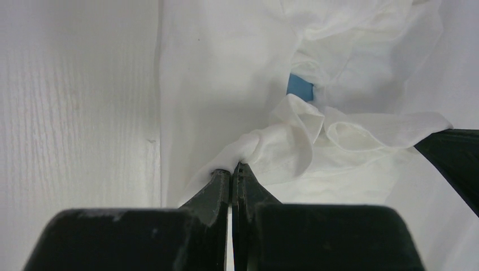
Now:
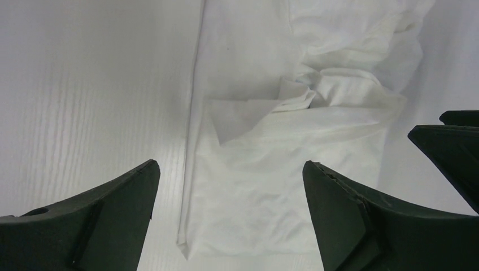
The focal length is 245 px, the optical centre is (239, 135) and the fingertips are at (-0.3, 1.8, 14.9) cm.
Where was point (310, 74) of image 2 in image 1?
[309, 64]
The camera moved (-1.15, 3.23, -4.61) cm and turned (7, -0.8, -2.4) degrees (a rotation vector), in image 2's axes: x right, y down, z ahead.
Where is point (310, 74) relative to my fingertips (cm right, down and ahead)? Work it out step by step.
In image 1: (309, 64)
Lens distortion: small
Without the rotation = (309, 64) rotated by (-7, 0.8, 2.4) degrees = (313, 98)
Disparity in y = 98 - 74 = 24 px
Pixels from centre = 98 - 135 = -37 px
Depth = (focal length * move down - pixels from centre * move ahead) / disparity = (245 * 3.23 - (-37) * (-4.61)) / 24 = (791.35 - 170.57) / 24 = 620.78 / 24 = 25.9 cm
Right of the camera = (x - centre x) * depth / focal length = (310 - 239) * 25.9 / 245 = 7.5 cm
Down from the camera = (y - centre y) * depth / focal length = (74 - 135) * 25.9 / 245 = -6.4 cm
Offset = (right, down, depth) - fingertips = (7.5, -6.4, 25.9) - (-0.3, 1.8, 14.9) = (7.8, -8.2, 11.0) cm
Between the fingers? no
